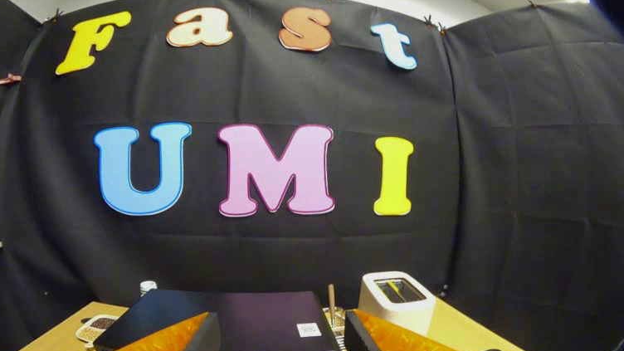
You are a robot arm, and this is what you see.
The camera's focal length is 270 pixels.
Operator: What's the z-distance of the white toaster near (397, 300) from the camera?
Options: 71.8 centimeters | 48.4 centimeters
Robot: 48.4 centimeters
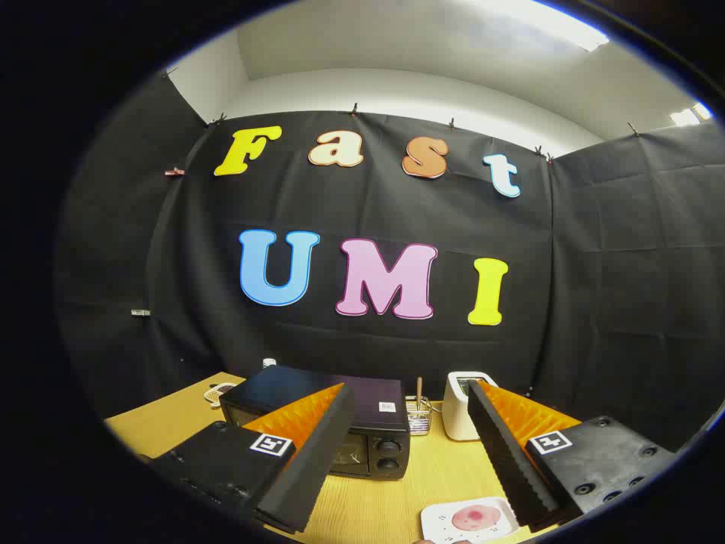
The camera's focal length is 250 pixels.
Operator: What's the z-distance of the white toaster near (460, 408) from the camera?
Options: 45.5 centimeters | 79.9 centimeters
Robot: 45.5 centimeters
